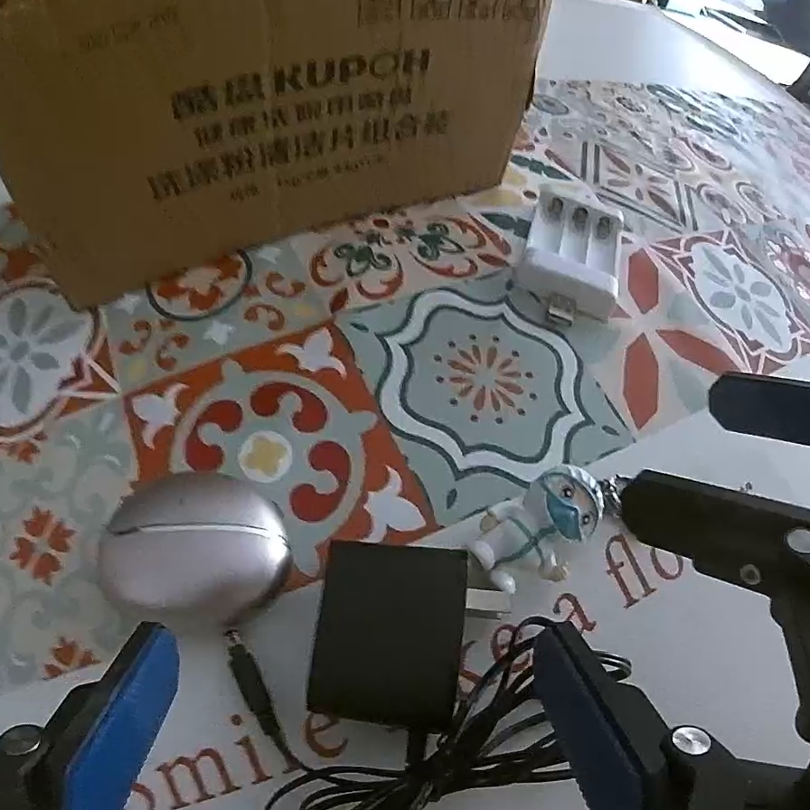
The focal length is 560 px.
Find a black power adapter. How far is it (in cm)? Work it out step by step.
Pixel: (390, 629)
Opposite edges: (376, 723), (403, 546)
Span in pixels = √((403 - 376)² + (723 - 546)²) = 179 px
True span ≈ 5.0 cm
Distance from the camera = focal length × true span / span in pixels = 560 × 5.0 / 179 = 15.6 cm
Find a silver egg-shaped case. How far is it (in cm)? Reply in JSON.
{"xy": [195, 552], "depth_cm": 15.5}
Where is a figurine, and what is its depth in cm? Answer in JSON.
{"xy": [543, 525], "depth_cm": 16.9}
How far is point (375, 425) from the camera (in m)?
0.205
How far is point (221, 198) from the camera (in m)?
0.206
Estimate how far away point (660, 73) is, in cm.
37.8
